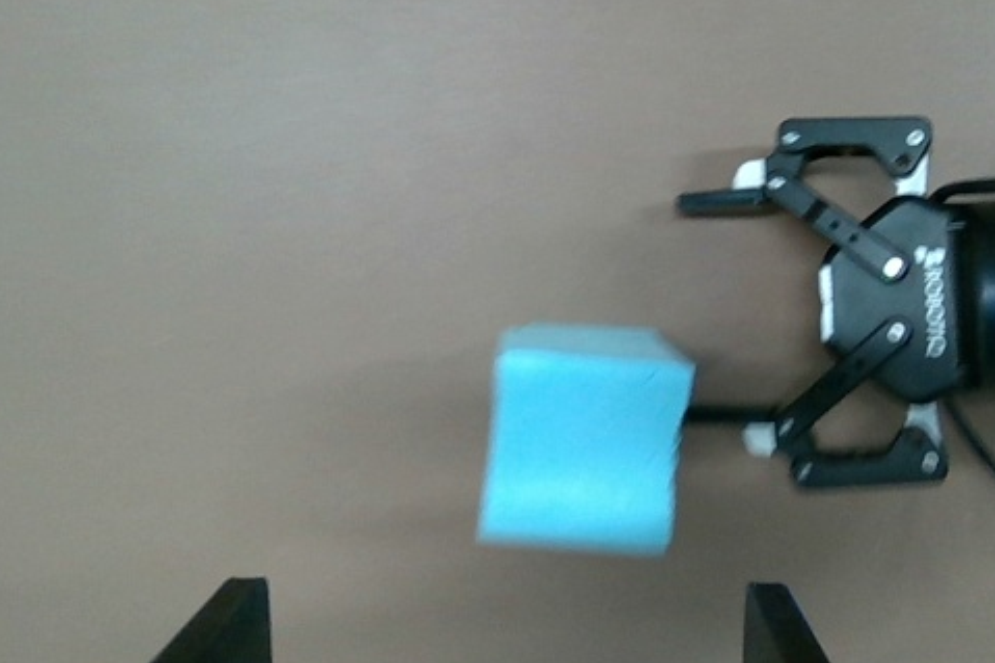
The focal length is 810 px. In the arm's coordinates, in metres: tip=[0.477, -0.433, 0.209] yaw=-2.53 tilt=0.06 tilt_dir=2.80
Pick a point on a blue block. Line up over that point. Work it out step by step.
Blue block: pixel (588, 395)
Going straight down, the gripper lands at: (519, 453)
Offset right in the picture ≈ 0.022 m
Offset up in the picture ≈ 0.018 m
Picture right, in the arm's axes = (cos(yaw), sin(yaw)) = (cos(-2.53), sin(-2.53)) = (-0.819, -0.574)
Picture up, in the arm's axes = (-sin(yaw), cos(yaw)) = (0.574, -0.819)
Move = offset right × picture right + offset up × picture up = 0.022 × (-0.819, -0.574) + 0.018 × (0.574, -0.819) = (-0.008, -0.027) m
New position = tip + move = (0.477, -0.433) + (-0.008, -0.027) = (0.469, -0.460) m
Distance to move = √((-0.008)² + (-0.027)²) = 0.028 m
Lined up before the move (within 0.02 m)? 0.028 ≥ 0.02, so no
